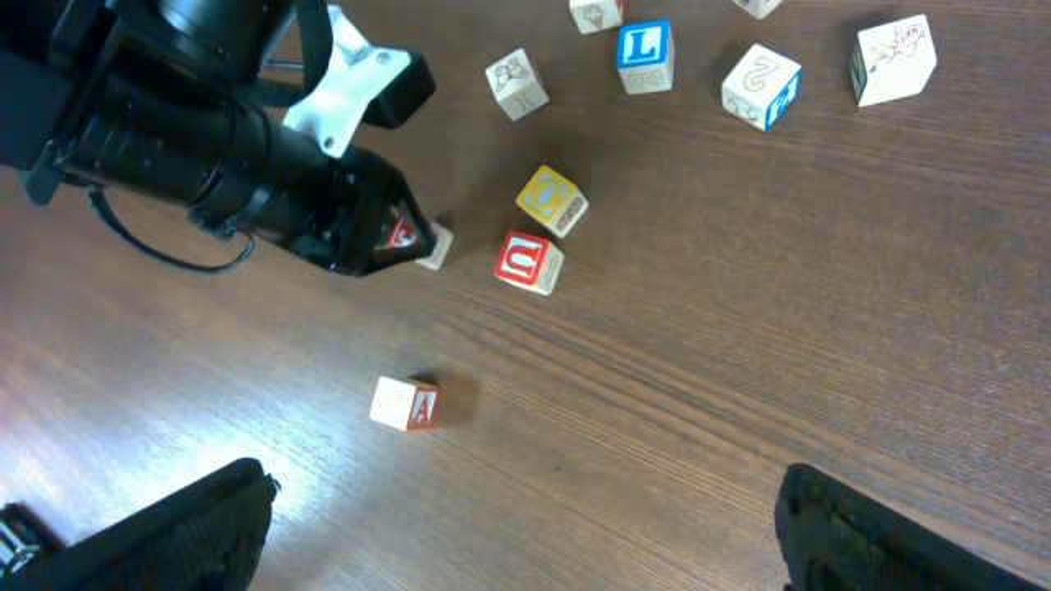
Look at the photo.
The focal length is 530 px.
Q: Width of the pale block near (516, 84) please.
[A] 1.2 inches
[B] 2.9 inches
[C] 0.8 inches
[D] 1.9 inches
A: A
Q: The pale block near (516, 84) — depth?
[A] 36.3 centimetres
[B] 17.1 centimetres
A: A
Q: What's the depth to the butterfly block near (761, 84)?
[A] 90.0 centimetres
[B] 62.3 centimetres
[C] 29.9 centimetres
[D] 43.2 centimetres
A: C
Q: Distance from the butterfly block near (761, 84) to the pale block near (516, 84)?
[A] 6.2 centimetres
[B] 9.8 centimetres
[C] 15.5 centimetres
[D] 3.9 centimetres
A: C
